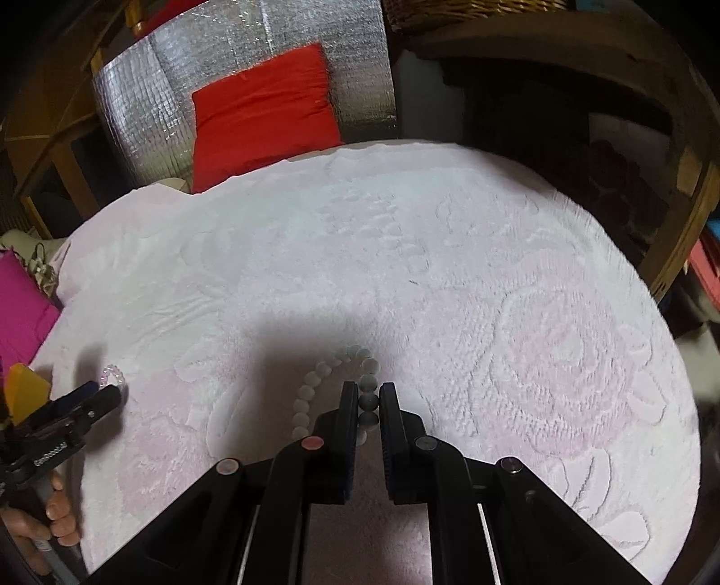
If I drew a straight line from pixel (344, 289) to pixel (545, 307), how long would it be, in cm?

15.1 centimetres

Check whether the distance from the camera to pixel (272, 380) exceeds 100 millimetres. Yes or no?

yes

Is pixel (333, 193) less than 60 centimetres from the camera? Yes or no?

yes

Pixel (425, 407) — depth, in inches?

5.7 inches

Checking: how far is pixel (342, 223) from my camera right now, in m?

0.262 metres

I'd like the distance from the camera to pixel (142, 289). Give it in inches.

10.4 inches

